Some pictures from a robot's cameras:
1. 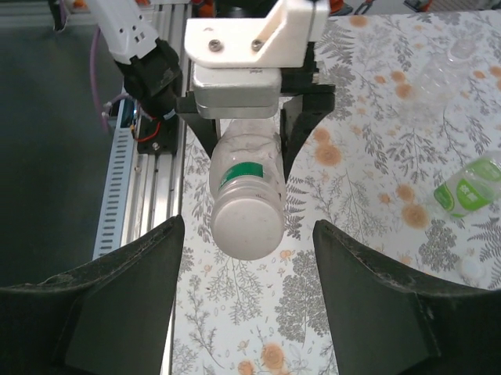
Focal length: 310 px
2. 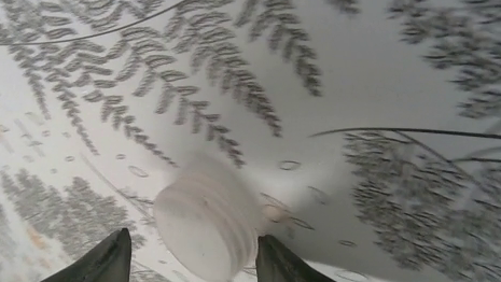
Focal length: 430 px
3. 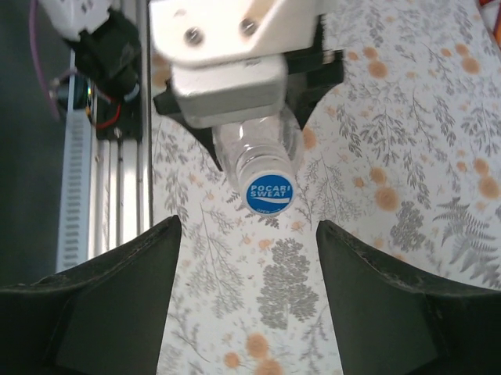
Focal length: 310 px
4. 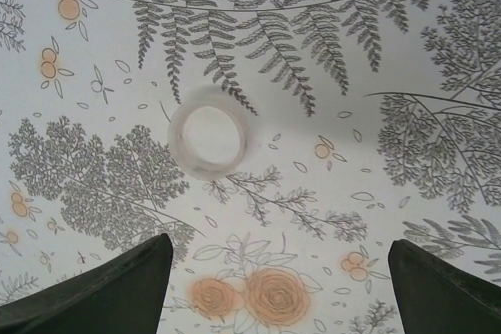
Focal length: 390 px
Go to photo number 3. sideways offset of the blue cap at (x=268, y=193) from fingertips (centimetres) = 1.0 to the right
